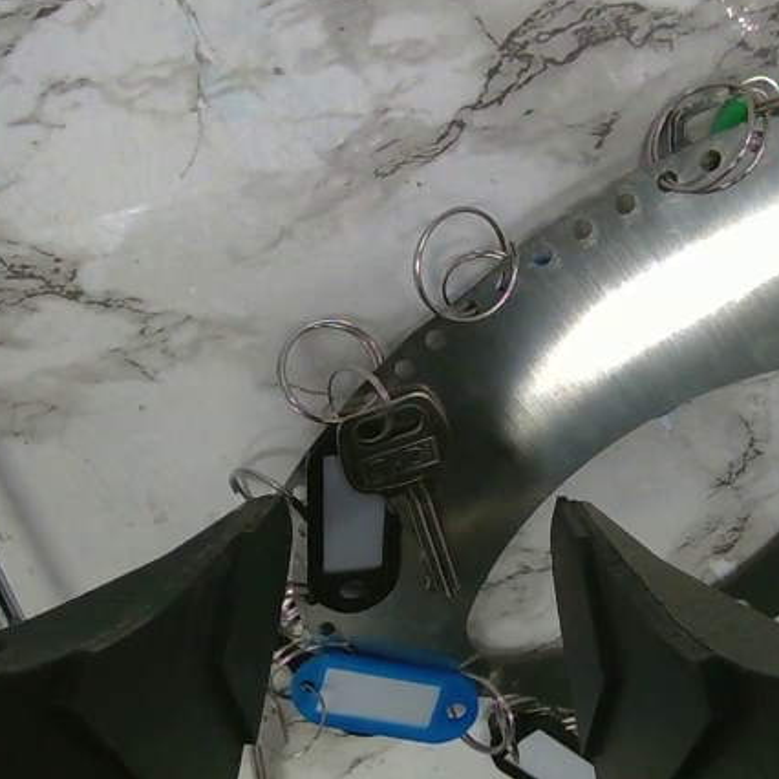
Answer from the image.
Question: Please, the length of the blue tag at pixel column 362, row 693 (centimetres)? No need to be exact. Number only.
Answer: 5

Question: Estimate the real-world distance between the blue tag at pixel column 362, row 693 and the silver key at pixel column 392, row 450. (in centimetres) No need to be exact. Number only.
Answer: 7

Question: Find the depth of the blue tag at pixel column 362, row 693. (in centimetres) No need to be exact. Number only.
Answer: 18

